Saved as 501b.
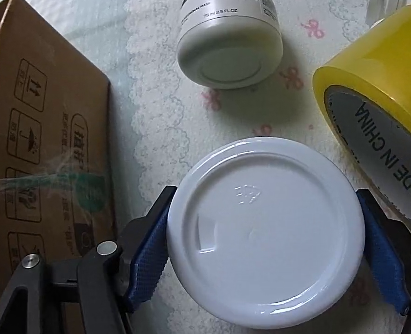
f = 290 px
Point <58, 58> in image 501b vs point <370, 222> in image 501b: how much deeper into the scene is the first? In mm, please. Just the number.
57

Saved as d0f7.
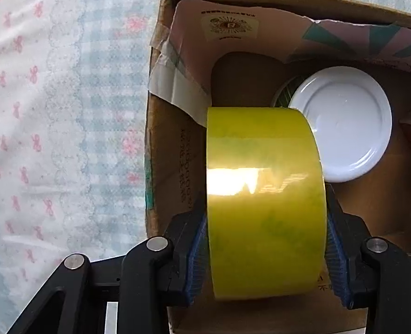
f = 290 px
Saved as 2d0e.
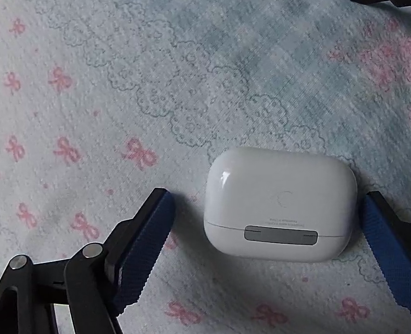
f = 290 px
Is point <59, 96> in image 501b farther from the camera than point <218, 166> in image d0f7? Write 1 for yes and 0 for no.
1

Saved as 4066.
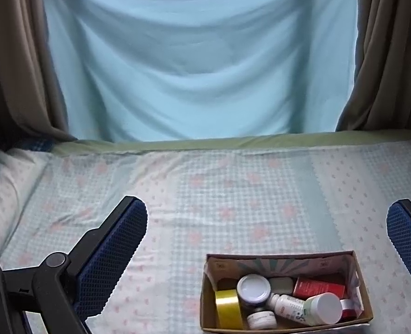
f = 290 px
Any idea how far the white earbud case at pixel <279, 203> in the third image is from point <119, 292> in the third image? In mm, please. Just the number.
60

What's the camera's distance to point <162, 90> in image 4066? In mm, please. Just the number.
1152

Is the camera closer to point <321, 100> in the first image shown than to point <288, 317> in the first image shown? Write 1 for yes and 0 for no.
0

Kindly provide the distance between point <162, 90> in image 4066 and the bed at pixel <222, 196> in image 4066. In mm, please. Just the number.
558

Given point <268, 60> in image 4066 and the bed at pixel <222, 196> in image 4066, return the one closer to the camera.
bed at pixel <222, 196> in image 4066

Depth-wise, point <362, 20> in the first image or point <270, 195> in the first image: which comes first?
point <270, 195> in the first image

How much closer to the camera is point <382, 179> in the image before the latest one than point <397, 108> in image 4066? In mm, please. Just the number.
834

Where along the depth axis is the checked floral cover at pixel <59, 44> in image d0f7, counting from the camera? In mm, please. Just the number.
208

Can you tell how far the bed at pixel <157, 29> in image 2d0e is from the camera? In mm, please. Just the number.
113

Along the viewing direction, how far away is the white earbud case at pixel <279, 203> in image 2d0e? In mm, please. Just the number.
96

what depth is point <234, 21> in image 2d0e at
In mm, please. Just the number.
107

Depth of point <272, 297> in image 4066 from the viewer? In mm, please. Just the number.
549

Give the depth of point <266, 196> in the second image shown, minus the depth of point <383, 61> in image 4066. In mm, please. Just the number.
-700

